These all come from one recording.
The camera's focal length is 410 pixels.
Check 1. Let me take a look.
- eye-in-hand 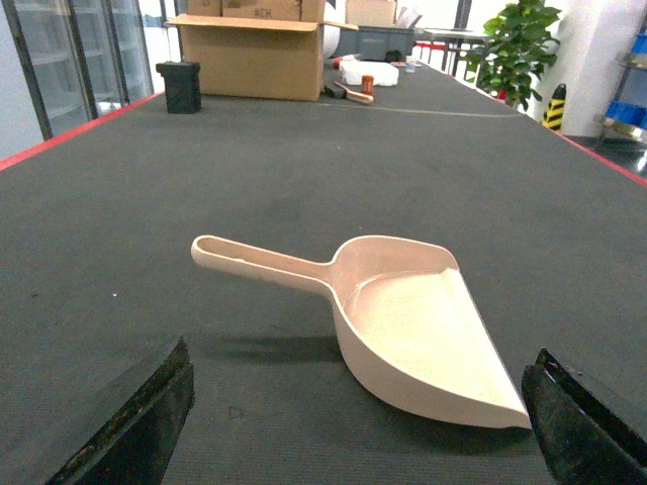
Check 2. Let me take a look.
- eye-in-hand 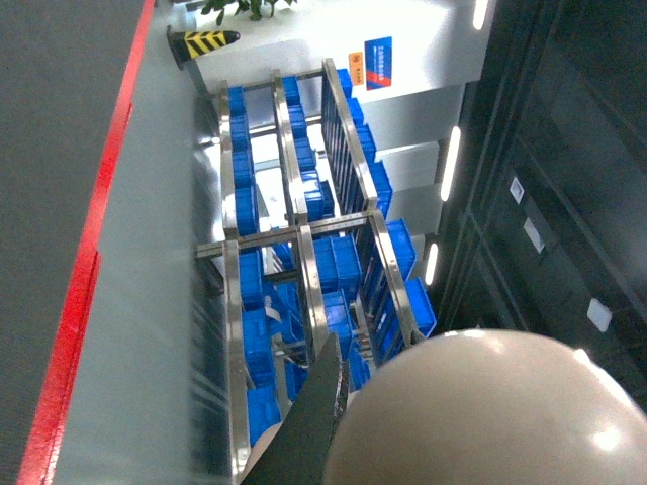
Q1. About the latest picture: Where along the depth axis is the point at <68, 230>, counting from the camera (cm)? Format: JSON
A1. {"answer_cm": 37.5}

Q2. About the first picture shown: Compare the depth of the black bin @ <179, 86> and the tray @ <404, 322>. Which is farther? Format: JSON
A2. {"answer": "black bin"}

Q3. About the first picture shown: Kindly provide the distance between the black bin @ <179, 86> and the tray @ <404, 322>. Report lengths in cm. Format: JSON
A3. {"answer_cm": 108.7}

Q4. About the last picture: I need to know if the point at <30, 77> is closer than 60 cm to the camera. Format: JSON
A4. {"answer": true}

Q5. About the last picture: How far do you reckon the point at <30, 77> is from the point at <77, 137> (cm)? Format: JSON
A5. {"answer_cm": 6.8}

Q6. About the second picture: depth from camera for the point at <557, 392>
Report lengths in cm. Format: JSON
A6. {"answer_cm": 6.8}

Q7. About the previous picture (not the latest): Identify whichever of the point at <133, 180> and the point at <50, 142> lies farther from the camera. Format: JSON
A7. {"answer": "point at <50, 142>"}

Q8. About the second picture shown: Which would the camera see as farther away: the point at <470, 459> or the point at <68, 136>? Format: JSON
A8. {"answer": "point at <68, 136>"}

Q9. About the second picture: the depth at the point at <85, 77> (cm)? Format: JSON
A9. {"answer_cm": 46.9}

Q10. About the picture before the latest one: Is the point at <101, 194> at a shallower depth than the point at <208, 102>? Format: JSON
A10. {"answer": true}

